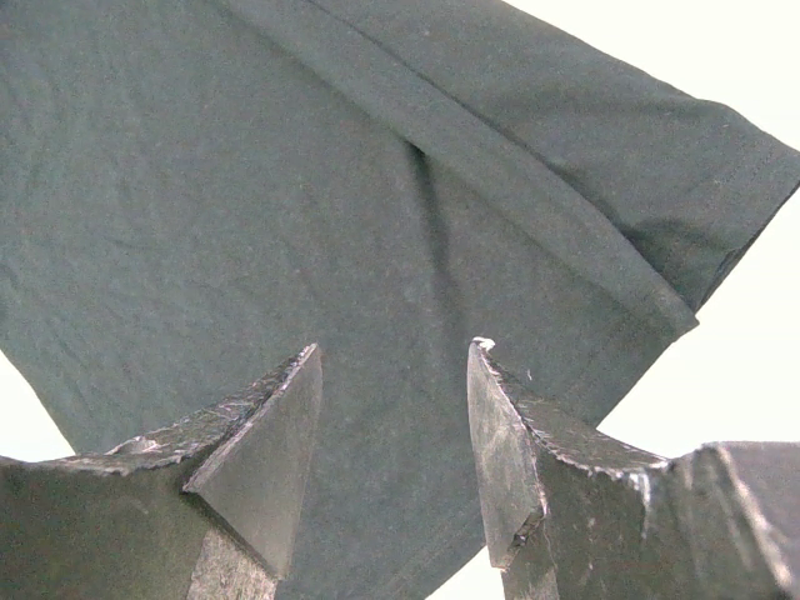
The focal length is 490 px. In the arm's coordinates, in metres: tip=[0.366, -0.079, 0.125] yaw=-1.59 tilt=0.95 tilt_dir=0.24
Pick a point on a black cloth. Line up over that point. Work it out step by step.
Black cloth: pixel (243, 181)
Going straight down, the gripper lands at: (476, 338)
Offset right in the image ≈ -0.147 m
Offset up in the image ≈ 0.095 m
Image right, in the arm's axes = (cos(yaw), sin(yaw)) = (cos(-1.59), sin(-1.59)) = (-0.019, -1.000)
Image up, in the arm's axes = (-sin(yaw), cos(yaw)) = (1.000, -0.019)
Move = offset right × image right + offset up × image up = -0.147 × (-0.019, -1.000) + 0.095 × (1.000, -0.019) = (0.098, 0.145) m
Target = tip + move = (0.366, -0.079) + (0.098, 0.145) = (0.464, 0.066) m
Length of the move = √(0.098² + 0.145²) = 0.175 m
Lined up before moving (within 0.02 m)? 0.175 ≥ 0.02, so no
